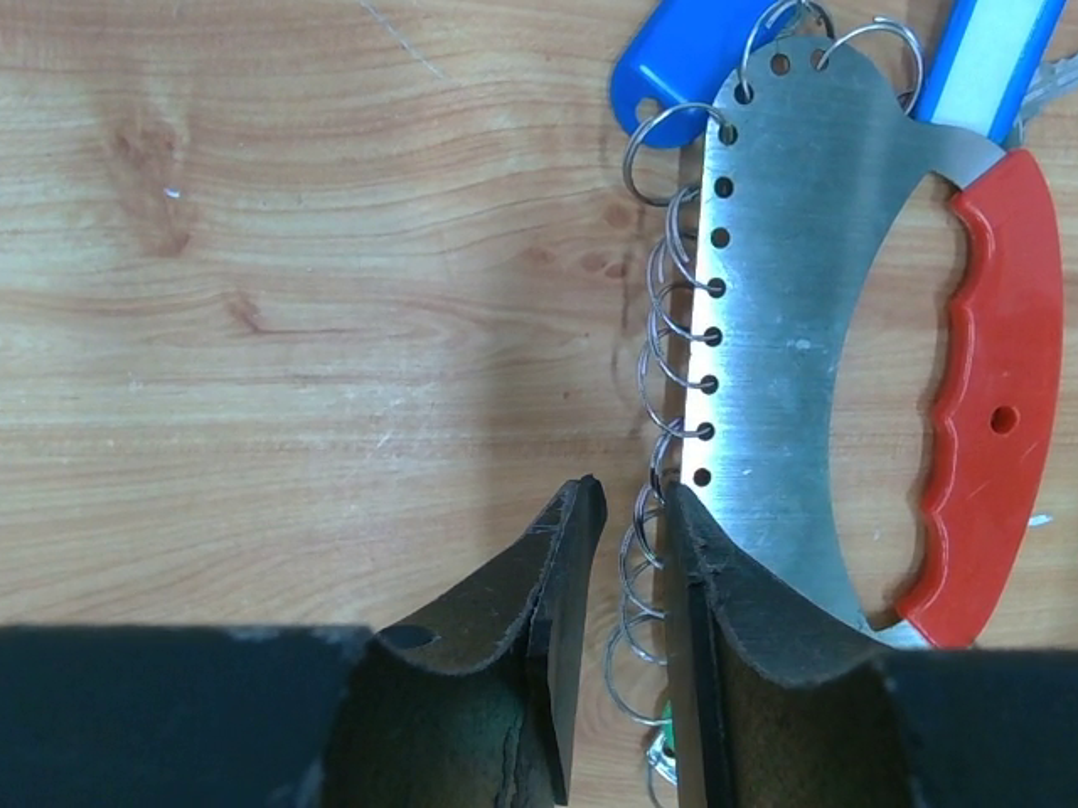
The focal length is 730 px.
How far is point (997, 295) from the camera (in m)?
0.16
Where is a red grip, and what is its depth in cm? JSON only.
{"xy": [992, 413], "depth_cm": 16.5}
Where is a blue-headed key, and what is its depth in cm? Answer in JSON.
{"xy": [977, 59], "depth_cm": 14.8}
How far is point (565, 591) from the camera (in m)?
0.09
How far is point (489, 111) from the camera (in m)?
0.15
